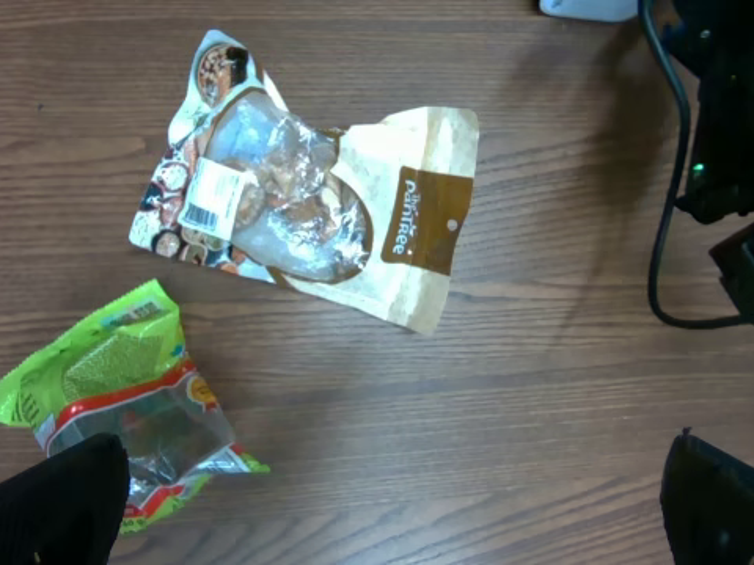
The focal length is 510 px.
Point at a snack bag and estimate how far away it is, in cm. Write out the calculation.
Position in the image: (308, 209)
Opposite edges: (168, 136), (459, 228)
Span in the image = sqrt((459 - 168)^2 + (228 - 136)^2) = 305 px
Real span ≈ 21.4 cm
Distance from the camera = focal length * real span / span in the image = 510 * 21.4 / 305 = 35.8 cm
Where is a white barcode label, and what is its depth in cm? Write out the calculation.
Position in the image: (206, 217)
Opposite edges: (203, 230), (224, 166)
Span in the image = sqrt((224 - 203)^2 + (230 - 166)^2) = 67 px
Real span ≈ 4.6 cm
Distance from the camera = focal length * real span / span in the image = 510 * 4.6 / 67 = 35.0 cm
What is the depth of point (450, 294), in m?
0.397
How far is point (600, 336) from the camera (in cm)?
41.3
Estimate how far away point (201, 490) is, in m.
0.362
